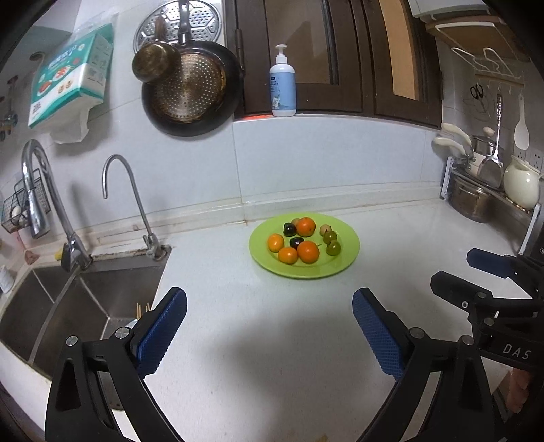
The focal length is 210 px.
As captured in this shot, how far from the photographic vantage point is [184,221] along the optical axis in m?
0.503

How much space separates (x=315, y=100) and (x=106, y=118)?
1.763 ft

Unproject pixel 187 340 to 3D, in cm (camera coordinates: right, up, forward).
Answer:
(-11.5, -15.4, 24.8)

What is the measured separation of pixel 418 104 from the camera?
48.0 centimetres

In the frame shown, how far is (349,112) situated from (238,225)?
442mm

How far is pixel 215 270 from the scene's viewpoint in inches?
14.85

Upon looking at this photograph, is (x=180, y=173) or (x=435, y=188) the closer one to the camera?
(x=180, y=173)

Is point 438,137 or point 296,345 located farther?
point 438,137

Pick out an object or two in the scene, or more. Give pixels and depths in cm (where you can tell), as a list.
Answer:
- lime green plate (346, 259): 35.0 cm
- steel sink (85, 299)
- soap bottle (282, 85): 38.6 cm
- pan (190, 91): 32.6 cm
- rack (496, 193)

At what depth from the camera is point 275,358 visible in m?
0.224

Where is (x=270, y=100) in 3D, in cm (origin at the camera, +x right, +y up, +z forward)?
(0.1, 32.7, 45.1)

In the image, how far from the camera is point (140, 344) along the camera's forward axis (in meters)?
0.062

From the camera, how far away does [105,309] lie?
0.988 feet

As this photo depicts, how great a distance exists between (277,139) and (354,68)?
0.331m

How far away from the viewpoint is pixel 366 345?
0.727 ft

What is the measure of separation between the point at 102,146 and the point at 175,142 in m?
0.213

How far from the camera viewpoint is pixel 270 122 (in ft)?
1.395

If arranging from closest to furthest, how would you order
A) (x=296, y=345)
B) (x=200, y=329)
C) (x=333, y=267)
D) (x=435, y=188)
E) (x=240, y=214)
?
(x=296, y=345) → (x=200, y=329) → (x=333, y=267) → (x=240, y=214) → (x=435, y=188)
